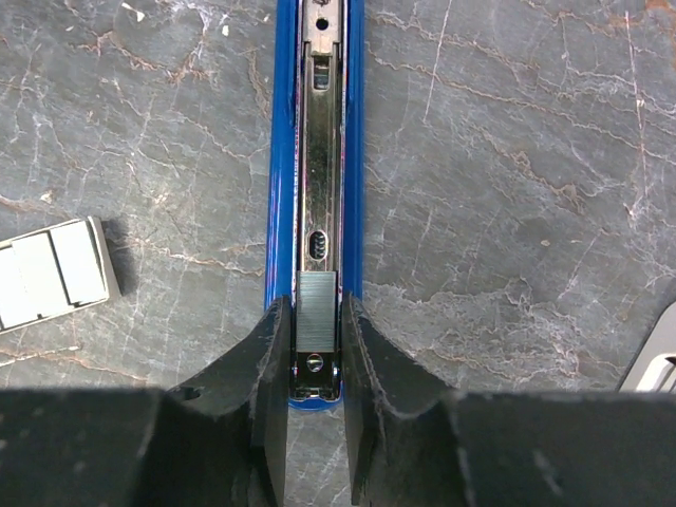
The spot at pixel (130, 470) is how far from the camera? Round it.

0.03 metres

the depth at the spot at pixel (69, 278)? Round it.

0.15 metres

Can you tell how far the spot at pixel (561, 101) is from the camera? Round it.

0.18 metres

Estimate the distance from the camera to the spot at pixel (267, 479). Round it.

0.06 metres

Camera-wise, the spot at pixel (637, 23) or the spot at pixel (296, 75), which is closer?

The spot at pixel (296, 75)

Quick check: how far is the spot at pixel (296, 75) from the spot at pixel (637, 23)? Round it.

0.14 metres

please estimate depth for the spot at pixel (480, 263)
Round it.

0.18 metres

